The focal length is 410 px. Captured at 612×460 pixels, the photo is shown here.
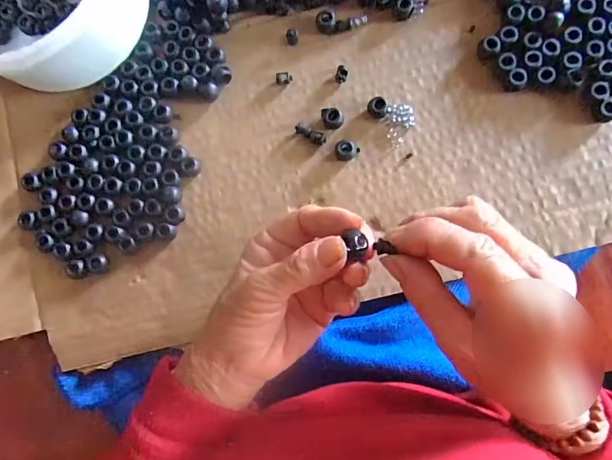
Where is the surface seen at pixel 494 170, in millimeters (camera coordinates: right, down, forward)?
(135, -43, 296)

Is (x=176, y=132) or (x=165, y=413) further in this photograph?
(x=176, y=132)

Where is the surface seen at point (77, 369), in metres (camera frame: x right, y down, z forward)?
(-0.177, 0.108, 0.319)

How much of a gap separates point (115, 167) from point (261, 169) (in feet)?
0.367

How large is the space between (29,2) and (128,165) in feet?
0.512

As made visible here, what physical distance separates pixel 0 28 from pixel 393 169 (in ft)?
1.077

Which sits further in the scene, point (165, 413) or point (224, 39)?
point (224, 39)

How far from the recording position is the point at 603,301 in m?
0.305

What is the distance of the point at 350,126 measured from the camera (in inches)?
12.16

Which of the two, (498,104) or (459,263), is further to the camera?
(498,104)

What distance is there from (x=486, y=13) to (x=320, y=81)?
0.130 meters

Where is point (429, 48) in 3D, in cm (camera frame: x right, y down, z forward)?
(9.2, -13.5, 30.8)

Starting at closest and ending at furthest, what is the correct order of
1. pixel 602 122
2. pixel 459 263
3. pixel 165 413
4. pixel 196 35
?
pixel 459 263, pixel 165 413, pixel 602 122, pixel 196 35

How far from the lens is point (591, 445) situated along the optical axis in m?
0.212

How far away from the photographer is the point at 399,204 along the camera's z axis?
0.303 m

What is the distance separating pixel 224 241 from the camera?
31.5 centimetres

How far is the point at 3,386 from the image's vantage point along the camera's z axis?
43.4 centimetres

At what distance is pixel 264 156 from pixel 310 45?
93mm

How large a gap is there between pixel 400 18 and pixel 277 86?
10.5 cm

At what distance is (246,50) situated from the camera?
323 millimetres

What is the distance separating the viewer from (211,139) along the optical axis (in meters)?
0.322

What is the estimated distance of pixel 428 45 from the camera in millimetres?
308

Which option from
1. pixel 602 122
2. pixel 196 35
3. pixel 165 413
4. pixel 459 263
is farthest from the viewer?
pixel 196 35
